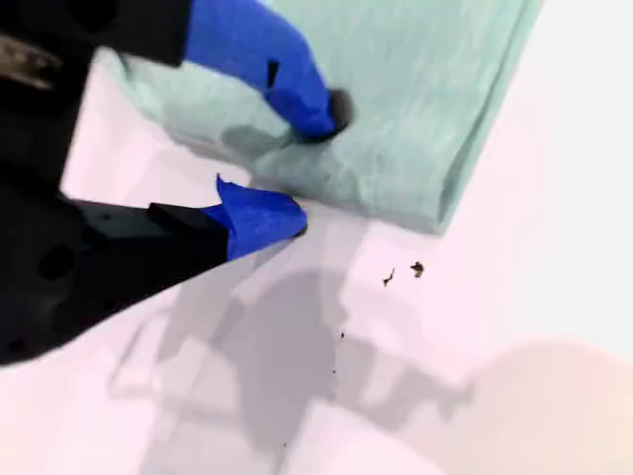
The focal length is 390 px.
<question>Estimate the true distance between pixel (417,333) and pixel (174,388). (Unit: meters) Tell me briefly.</question>
<answer>Close to 0.071 m.</answer>
<question>Is pixel (174,388) nearer the camera than pixel (383,410), or is it the reverse? Answer in a sentence.</question>
<answer>Pixel (383,410) is closer to the camera.</answer>
<question>From this vantage point, how far off is pixel (368,335)? (Unit: meters) Tell me briefly.</question>
<answer>0.080 m.</answer>
<question>Compute the depth of pixel (543,163) in camera coordinates. (Unit: meters) Answer in a sentence.</question>
<answer>It's 0.067 m away.</answer>
